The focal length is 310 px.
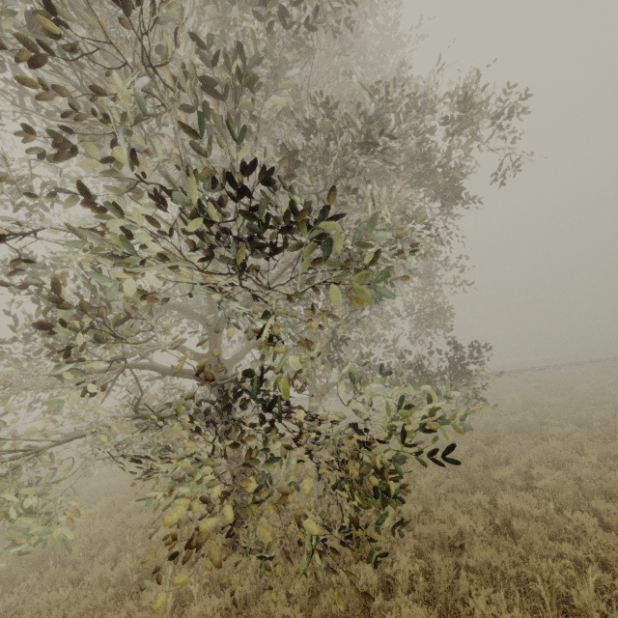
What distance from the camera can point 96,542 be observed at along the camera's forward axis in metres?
6.86

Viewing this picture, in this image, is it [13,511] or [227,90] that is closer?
[227,90]

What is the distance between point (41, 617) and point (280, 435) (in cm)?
537

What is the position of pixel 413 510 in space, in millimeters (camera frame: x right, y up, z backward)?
(2265, -4352, -6680)

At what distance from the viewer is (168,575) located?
5.68 metres

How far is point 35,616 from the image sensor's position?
4.89 m

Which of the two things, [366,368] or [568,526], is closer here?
[568,526]

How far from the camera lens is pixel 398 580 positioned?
4992 mm

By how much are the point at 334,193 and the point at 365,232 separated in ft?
15.1

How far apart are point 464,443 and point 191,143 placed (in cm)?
1248

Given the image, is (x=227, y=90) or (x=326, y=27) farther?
(x=326, y=27)

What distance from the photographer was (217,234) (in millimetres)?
2363

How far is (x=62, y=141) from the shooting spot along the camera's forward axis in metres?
2.27

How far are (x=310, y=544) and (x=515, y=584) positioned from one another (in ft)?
11.9

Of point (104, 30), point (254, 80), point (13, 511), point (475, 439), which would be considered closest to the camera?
point (104, 30)

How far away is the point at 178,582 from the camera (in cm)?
240

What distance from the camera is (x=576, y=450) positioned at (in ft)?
32.7

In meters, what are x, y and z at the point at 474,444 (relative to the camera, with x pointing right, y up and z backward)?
(5.97, -4.89, -11.14)

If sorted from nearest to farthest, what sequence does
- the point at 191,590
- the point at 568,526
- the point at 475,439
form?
the point at 191,590, the point at 568,526, the point at 475,439

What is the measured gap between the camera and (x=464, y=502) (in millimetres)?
7047

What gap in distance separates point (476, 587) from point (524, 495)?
3094mm

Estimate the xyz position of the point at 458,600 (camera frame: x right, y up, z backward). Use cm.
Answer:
(213, -417, -442)
